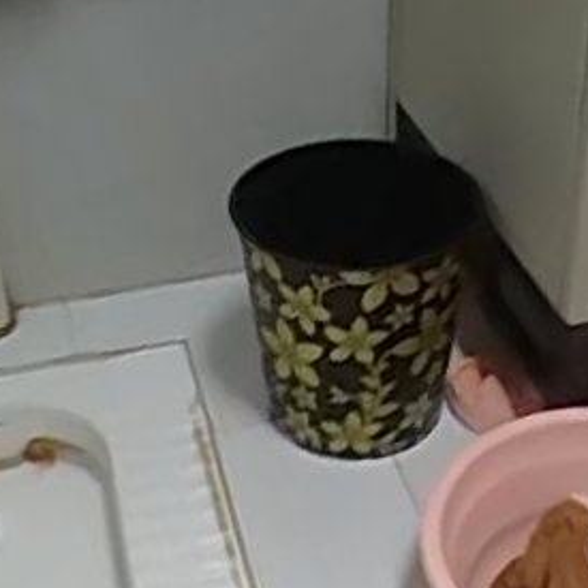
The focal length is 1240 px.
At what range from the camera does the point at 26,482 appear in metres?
1.390

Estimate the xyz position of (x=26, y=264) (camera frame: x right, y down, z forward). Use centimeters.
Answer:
(-30.8, -3.5, 144.5)

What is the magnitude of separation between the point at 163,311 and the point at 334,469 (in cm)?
29.9

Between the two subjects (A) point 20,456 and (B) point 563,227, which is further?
(A) point 20,456

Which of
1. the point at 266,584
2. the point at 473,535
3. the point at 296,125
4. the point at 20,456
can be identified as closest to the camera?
the point at 473,535

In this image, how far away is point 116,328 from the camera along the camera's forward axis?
1423 mm

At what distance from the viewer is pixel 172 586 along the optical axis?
114.0 centimetres

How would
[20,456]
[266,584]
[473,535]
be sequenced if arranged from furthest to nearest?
1. [20,456]
2. [266,584]
3. [473,535]

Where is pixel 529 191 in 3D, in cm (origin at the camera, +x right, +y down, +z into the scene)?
(23.8, -10.4, 123.7)

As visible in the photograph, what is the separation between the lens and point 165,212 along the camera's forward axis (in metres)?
1.559

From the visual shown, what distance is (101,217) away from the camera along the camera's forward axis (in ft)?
5.004

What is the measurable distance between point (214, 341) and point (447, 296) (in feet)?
1.135

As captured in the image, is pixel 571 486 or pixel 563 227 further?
pixel 563 227

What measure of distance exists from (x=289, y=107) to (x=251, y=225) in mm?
435

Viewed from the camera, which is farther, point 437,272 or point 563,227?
point 563,227

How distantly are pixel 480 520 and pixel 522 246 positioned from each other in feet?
1.016

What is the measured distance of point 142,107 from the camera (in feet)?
4.562

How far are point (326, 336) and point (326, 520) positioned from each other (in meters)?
0.208

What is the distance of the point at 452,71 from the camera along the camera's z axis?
1.149 m

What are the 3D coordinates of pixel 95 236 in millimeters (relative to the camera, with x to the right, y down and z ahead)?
(-245, -71, 1542)

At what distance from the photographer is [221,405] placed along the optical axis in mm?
1377

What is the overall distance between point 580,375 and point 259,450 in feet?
1.090

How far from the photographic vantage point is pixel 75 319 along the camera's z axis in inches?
56.50
